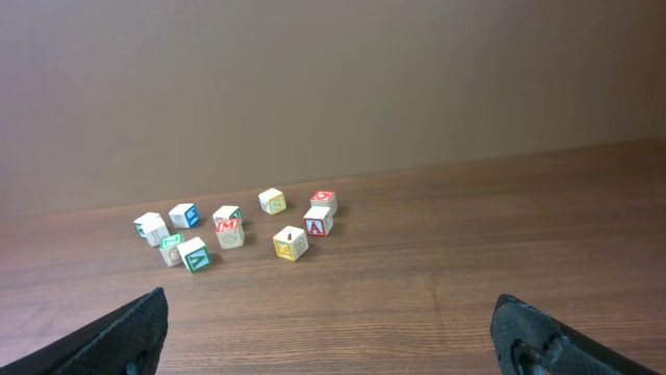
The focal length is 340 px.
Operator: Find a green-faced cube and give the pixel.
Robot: (194, 253)
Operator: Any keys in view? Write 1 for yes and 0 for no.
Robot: 0
